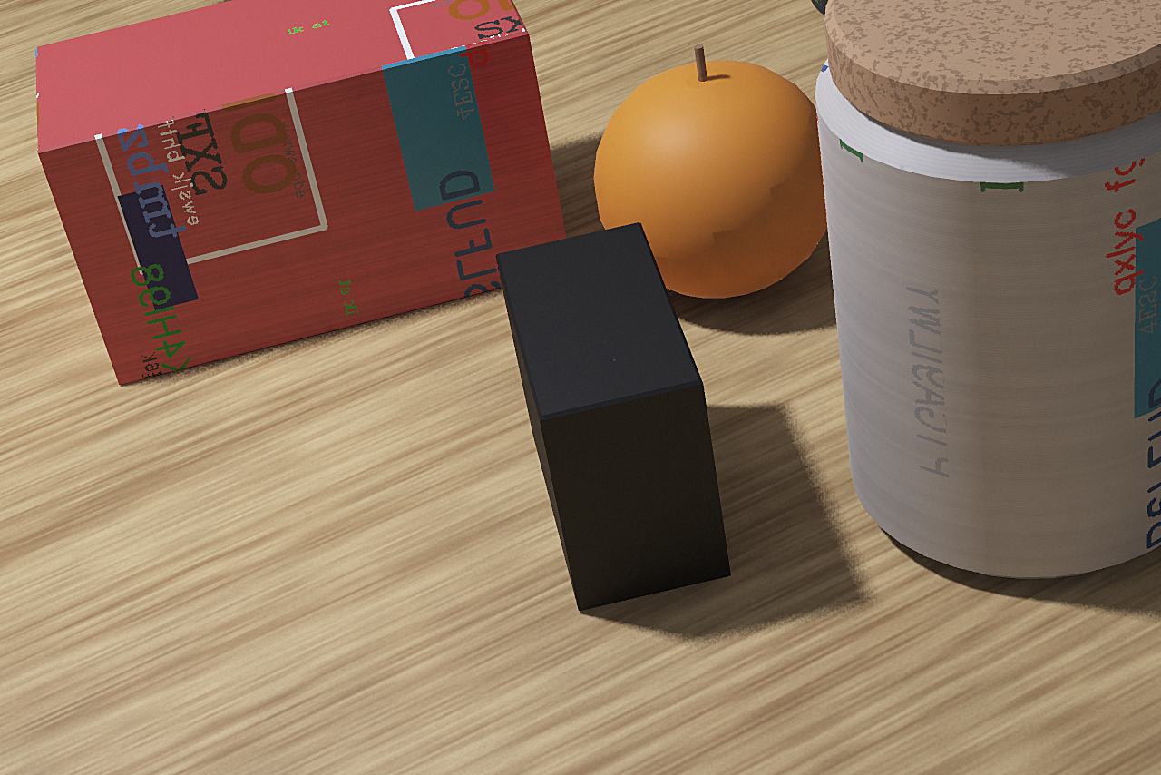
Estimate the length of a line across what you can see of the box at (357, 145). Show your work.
Real size ≈ 13.7 cm
Edges: (62, 220), (541, 100)
Size in the image = √((541 − 62)² + (220 − 100)²) = 494 px
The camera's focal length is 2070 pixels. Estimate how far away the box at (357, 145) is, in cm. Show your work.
Depth = focal length × real size ÷ size in the image = 2070 × 13.7 ÷ 494 = 57.4 cm
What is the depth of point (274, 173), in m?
0.58
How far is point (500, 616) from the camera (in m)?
0.50
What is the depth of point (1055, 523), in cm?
46.3
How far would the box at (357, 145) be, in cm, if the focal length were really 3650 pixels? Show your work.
Depth = focal length × real size ÷ size in the image = 3650 × 13.7 ÷ 494 = 101.2 cm
